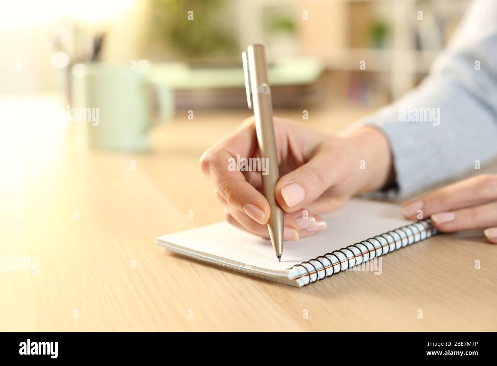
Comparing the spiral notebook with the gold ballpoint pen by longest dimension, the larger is the spiral notebook.
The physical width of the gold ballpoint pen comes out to 0.010 m.
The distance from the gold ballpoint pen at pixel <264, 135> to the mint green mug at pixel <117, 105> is 0.373 m.
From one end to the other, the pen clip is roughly 0.038 m.
